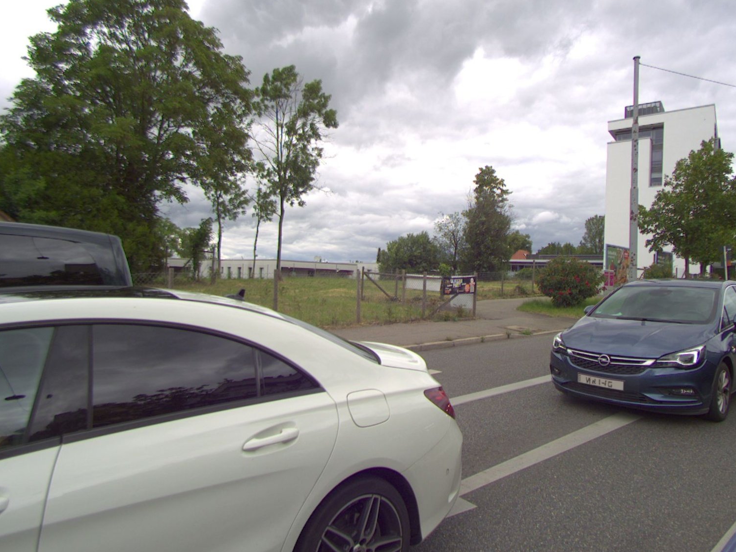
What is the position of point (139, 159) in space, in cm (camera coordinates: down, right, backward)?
(-558, -1140, -2453)

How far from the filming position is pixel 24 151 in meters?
21.9

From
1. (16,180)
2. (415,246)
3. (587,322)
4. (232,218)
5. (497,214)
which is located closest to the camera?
(587,322)

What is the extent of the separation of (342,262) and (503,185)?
2367 centimetres

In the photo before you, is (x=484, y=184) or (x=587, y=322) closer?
(x=587, y=322)

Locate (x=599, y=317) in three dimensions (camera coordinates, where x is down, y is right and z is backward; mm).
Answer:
(486, 2850, -5933)

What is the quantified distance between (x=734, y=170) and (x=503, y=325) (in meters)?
21.8

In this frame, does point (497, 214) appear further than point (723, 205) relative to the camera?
Yes

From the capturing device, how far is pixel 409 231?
184 ft

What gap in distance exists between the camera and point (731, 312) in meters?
6.02

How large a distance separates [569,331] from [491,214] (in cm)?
5489

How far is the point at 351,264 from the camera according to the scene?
2660 inches

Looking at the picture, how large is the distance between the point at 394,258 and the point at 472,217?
12825 mm

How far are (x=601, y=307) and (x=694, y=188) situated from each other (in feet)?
79.8

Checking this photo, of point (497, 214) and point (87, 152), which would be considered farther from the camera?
point (497, 214)

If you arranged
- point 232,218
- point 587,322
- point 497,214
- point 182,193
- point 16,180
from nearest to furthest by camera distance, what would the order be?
point 587,322, point 16,180, point 182,193, point 232,218, point 497,214

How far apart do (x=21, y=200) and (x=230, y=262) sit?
49.0 m

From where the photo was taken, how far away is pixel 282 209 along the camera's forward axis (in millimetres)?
33181

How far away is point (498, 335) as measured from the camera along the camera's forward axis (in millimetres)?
11152

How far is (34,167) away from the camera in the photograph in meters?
20.7

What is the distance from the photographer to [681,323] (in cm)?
527

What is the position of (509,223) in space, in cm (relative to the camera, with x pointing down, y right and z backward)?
(-667, 1889, -6444)

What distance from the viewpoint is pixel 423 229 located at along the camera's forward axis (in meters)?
57.6
